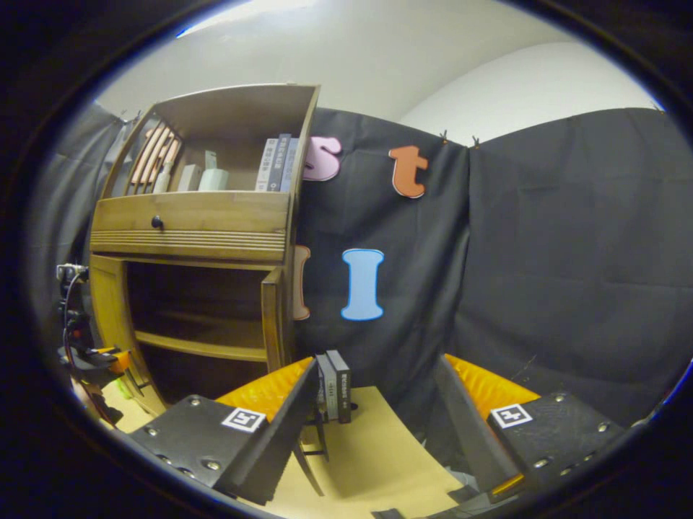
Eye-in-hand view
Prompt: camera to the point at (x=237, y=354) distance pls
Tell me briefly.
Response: Along the camera's viewing axis, the point at (x=237, y=354) is 0.40 m out.

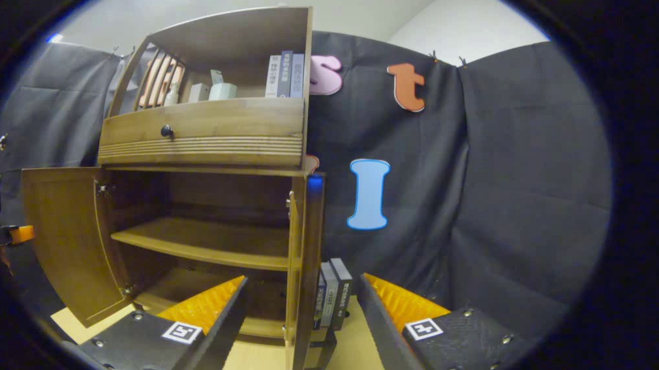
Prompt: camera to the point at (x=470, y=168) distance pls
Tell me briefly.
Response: Along the camera's viewing axis, the point at (x=470, y=168) is 0.71 m out.

